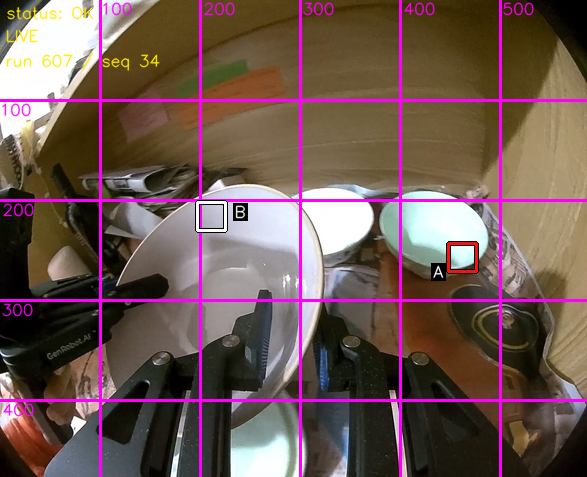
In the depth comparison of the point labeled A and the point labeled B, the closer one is the point labeled B.
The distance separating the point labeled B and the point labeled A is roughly 29.0 centimetres.
